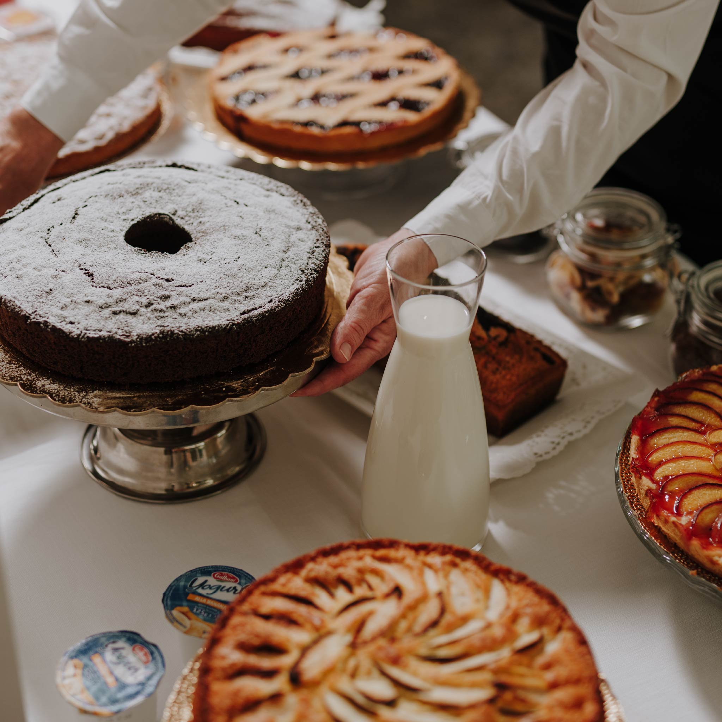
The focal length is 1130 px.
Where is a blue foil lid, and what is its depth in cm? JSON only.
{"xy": [110, 671], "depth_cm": 72.9}
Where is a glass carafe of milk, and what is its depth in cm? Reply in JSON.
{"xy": [430, 401], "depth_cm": 81.5}
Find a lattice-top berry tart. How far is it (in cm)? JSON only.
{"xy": [334, 89], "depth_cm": 134.7}
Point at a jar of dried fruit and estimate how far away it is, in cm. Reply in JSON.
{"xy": [611, 258], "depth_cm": 109.6}
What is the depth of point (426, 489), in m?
0.836
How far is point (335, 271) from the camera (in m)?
0.998
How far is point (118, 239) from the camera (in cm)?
90.4
